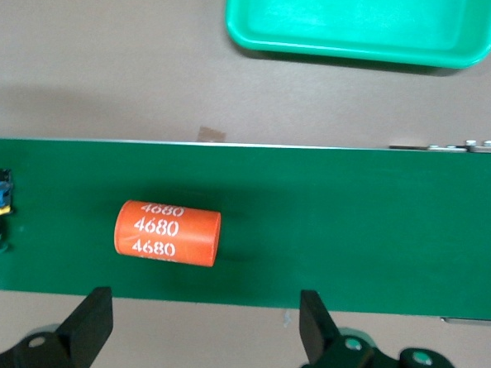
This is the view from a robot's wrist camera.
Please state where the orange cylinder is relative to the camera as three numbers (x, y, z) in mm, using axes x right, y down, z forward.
[-55, 36, 230]
